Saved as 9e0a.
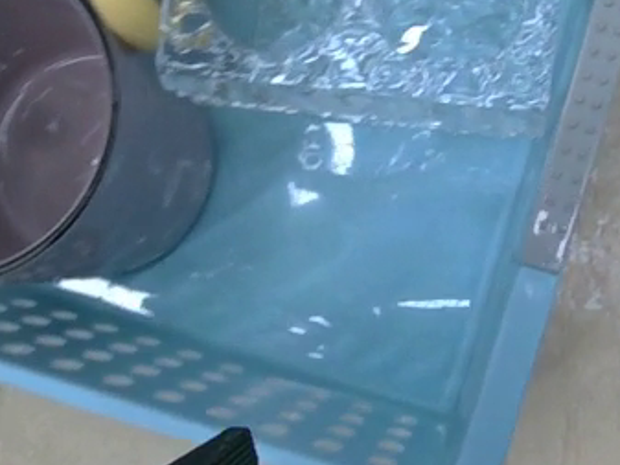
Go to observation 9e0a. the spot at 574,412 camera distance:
26 cm
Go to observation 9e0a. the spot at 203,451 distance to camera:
13 cm
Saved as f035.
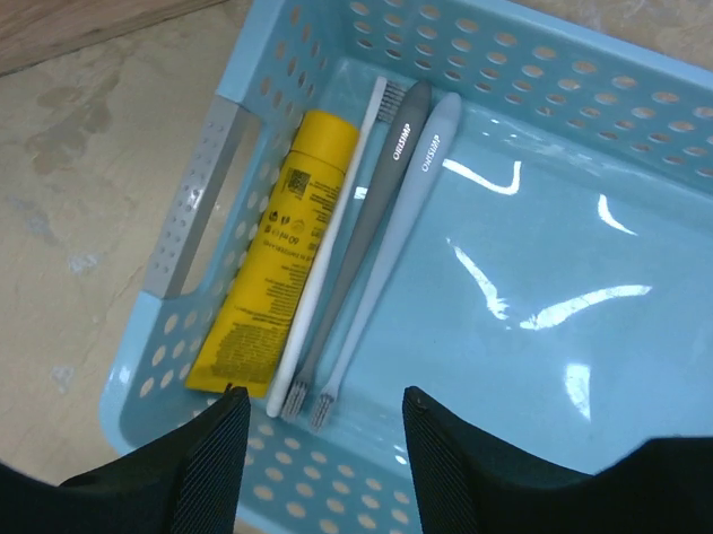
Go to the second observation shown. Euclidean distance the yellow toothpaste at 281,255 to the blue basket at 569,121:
14 cm
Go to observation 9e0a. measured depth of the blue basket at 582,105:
19 cm
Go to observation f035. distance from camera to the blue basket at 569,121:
22 cm
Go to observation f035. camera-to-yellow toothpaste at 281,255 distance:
23 cm
